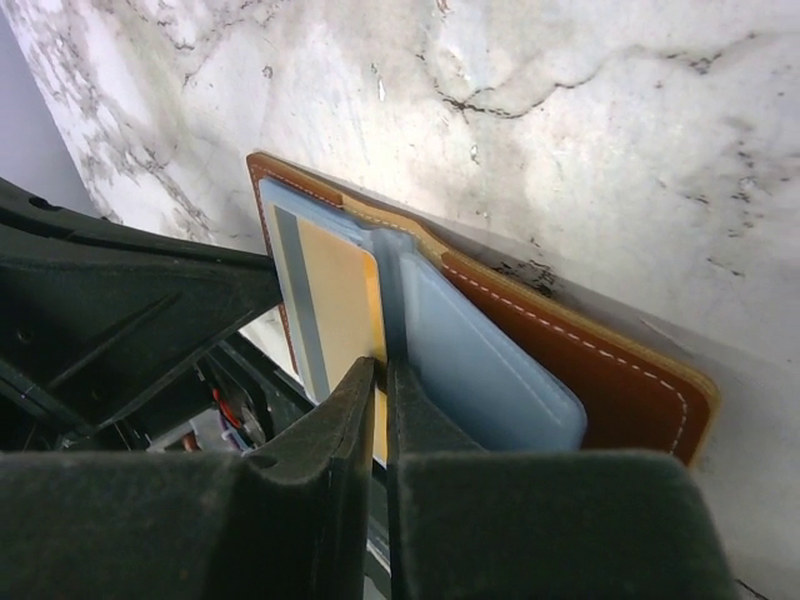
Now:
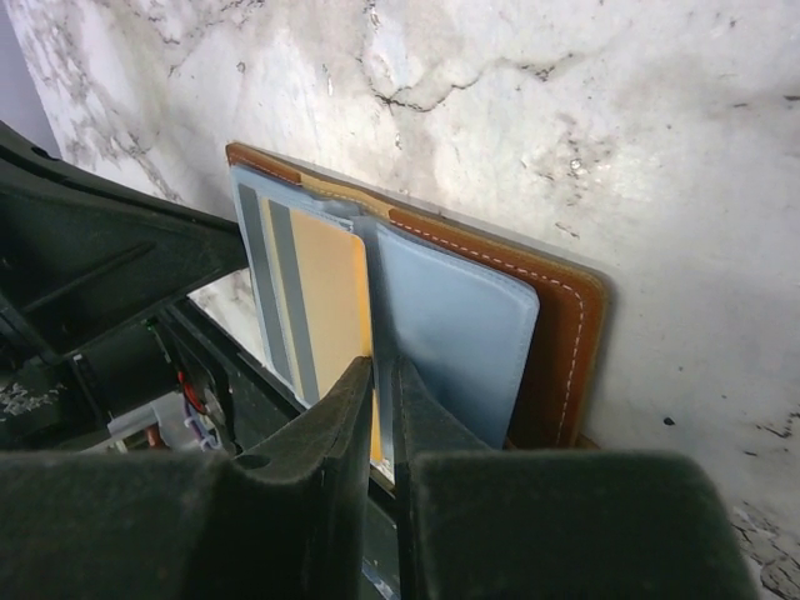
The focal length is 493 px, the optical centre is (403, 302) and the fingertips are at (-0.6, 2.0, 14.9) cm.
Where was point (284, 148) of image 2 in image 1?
[323, 163]
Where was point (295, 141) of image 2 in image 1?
[337, 156]
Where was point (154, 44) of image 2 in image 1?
[165, 51]
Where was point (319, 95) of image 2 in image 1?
[367, 101]
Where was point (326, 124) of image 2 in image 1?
[377, 135]
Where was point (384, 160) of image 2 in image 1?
[455, 177]
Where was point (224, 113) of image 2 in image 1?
[249, 124]
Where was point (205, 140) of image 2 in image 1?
[229, 154]
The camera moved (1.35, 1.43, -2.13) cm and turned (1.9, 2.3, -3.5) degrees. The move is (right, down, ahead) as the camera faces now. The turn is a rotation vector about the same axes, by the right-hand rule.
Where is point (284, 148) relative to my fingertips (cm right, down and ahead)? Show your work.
In image 1: (323, 163)
Lens distortion: small
Corrected for the turn = (323, 163) rotated by (-1.9, -2.3, 3.5) degrees = (312, 174)
Parallax in x = 312 - 284 = 28 px
Pixels from centre = 312 - 403 = -91 px
Depth = (focal length · move right - pixels from centre · move ahead) / parallax = (493 · 1.35 - (-91) · (-2.13)) / 28 = (665.55 - 193.83) / 28 = 471.72 / 28 = 16.8 cm
Right of the camera = (x - centre x) · depth / focal length = (284 - 403) · 16.8 / 493 = -4.1 cm
Down from the camera = (y - centre y) · depth / focal length = (148 - 302) · 16.8 / 493 = -5.2 cm
From the fingertips = (right, down, depth) - fingertips = (-4.1, -5.2, 16.8) - (-0.6, 2.0, 14.9) = (-3.5, -7.2, 1.9) cm
Would the fingertips close on that exact spot? no
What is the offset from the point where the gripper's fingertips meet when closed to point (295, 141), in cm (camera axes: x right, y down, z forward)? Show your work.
In image 1: (337, 156)
Lens distortion: small
Corrected for the turn = (337, 156) rotated by (-1.9, -2.3, 3.5) degrees = (326, 168)
Parallax in x = 326 - 295 = 31 px
Pixels from centre = 326 - 403 = -77 px
Depth = (focal length · move right - pixels from centre · move ahead) / parallax = (493 · 1.35 - (-77) · (-2.13)) / 31 = (665.55 - 164.01) / 31 = 501.54 / 31 = 16.2 cm
Right of the camera = (x - centre x) · depth / focal length = (295 - 403) · 16.2 / 493 = -3.5 cm
Down from the camera = (y - centre y) · depth / focal length = (141 - 302) · 16.2 / 493 = -5.3 cm
From the fingertips = (right, down, depth) - fingertips = (-3.5, -5.3, 16.2) - (-0.6, 2.0, 14.9) = (-2.9, -7.3, 1.3) cm
Would the fingertips close on that exact spot? no
